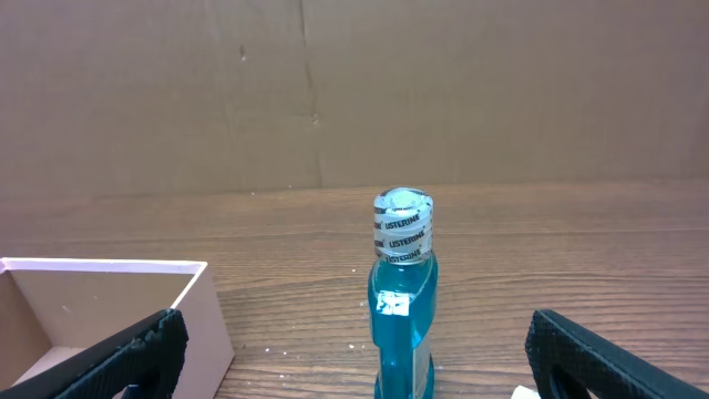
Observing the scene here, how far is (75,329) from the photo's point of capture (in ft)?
1.081

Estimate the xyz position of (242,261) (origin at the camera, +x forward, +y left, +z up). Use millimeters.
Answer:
(457, 139, -80)

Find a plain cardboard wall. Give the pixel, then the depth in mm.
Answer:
[355,89], 564 mm

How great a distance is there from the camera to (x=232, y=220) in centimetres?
55.6

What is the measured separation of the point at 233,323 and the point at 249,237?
166mm

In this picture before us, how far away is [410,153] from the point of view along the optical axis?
1.978 ft

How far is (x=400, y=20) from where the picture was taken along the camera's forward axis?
518mm

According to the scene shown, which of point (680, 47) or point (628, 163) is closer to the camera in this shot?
point (680, 47)

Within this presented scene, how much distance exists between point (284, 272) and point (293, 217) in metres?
0.135

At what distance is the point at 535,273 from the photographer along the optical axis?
1.294 ft

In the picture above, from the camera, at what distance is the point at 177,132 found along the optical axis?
0.614 metres

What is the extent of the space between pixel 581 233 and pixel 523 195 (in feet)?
0.384

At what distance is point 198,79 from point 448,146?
418 millimetres

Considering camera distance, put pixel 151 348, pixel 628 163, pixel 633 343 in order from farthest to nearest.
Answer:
pixel 628 163 > pixel 633 343 > pixel 151 348

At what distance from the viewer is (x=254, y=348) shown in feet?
1.075

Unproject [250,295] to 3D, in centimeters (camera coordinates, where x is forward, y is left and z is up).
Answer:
(39.5, 11.1, -10.7)

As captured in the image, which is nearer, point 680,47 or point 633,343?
point 633,343

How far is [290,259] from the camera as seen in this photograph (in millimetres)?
452
